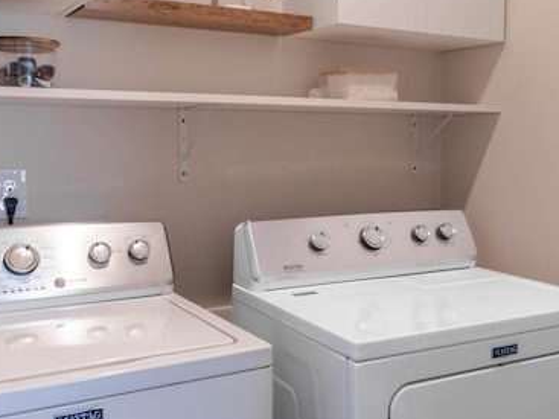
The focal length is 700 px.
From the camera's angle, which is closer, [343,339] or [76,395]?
[76,395]

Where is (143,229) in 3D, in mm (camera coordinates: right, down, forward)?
(-344, 49, 1794)

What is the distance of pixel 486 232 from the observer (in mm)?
2362

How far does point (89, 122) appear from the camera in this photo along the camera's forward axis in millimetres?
1915

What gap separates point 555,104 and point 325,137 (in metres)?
0.72

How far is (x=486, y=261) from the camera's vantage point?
2.37 m

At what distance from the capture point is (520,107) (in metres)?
2.19

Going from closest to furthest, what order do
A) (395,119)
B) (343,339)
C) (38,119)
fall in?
(343,339) → (38,119) → (395,119)

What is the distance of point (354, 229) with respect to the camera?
6.48 ft

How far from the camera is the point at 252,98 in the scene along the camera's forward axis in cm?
183

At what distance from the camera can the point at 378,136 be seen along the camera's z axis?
7.89 feet

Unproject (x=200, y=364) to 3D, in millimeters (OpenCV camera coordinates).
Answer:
(-142, 279, 1283)

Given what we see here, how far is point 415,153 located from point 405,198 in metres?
0.17

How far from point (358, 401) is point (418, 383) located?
0.15 metres

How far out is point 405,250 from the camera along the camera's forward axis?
2056 millimetres

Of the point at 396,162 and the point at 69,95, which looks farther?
the point at 396,162

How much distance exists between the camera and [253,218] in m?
2.19

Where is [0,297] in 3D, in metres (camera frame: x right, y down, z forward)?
(-0.62, 0.20, 1.60)

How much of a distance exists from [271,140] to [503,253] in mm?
849

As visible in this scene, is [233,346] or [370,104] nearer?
[233,346]

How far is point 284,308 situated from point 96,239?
49 centimetres

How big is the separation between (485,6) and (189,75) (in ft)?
3.11

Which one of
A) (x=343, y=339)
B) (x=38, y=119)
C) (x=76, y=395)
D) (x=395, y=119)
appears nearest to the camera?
(x=76, y=395)
